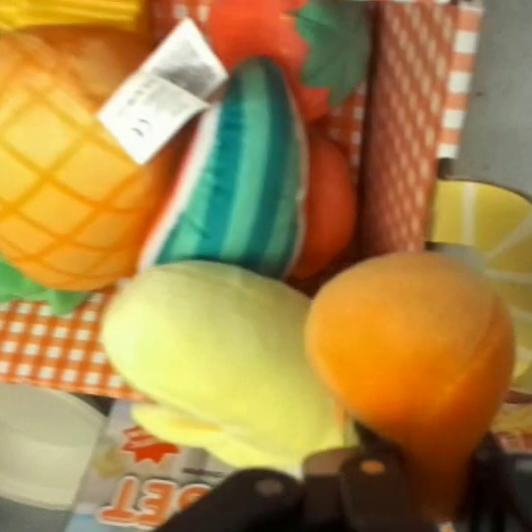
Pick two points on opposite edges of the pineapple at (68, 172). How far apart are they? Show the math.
Actual size ~ 9.0 cm
Endpoints: (61, 26), (75, 290)
Apparent size = sqrt((75 - 61)**2 + (290 - 26)**2) = 264 px
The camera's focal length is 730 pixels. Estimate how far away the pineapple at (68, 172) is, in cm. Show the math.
Depth = focal length * actual size / apparent size = 730 * 9.0 / 264 = 24.9 cm
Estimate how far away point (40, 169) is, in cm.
23.2
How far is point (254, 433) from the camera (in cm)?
23.1
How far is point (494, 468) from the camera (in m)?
0.129
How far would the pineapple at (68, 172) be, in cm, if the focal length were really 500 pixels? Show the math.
Depth = focal length * actual size / apparent size = 500 * 9.0 / 264 = 17.0 cm
